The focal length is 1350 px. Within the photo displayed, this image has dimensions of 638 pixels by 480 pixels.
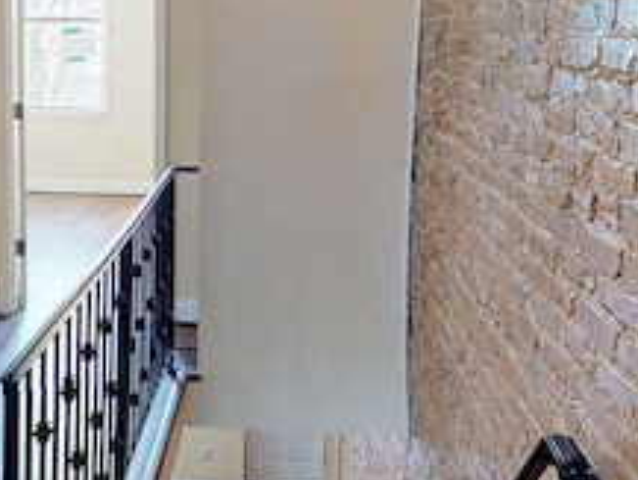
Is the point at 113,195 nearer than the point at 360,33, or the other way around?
the point at 360,33

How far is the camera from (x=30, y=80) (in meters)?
12.3

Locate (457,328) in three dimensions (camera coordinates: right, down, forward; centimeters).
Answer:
(36, 24, 368)

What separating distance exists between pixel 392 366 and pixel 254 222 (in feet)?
2.37

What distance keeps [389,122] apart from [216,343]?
1004mm

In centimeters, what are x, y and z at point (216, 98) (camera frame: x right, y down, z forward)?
(-37, -50, 484)

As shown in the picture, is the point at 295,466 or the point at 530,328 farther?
the point at 295,466

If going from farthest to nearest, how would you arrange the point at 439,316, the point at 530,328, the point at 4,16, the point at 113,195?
the point at 113,195
the point at 4,16
the point at 439,316
the point at 530,328

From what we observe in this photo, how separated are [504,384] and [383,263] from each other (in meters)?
1.98

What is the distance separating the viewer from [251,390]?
4978 mm

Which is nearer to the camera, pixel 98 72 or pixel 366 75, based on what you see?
pixel 366 75

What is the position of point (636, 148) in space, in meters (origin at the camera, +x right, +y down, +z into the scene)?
(0.45, -0.13, 2.05)

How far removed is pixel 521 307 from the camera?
2.80 m

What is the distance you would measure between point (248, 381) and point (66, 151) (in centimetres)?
771

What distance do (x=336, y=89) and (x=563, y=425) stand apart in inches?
103

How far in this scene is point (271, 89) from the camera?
483cm

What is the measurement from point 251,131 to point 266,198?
0.25 metres

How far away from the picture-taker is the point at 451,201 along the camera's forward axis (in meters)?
3.90

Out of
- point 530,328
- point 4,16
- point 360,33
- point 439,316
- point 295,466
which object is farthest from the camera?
point 295,466

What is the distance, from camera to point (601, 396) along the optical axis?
2.13 meters

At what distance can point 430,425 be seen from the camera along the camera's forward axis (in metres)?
4.27

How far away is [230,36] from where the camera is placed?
4793mm

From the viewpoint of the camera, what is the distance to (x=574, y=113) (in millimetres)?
2454
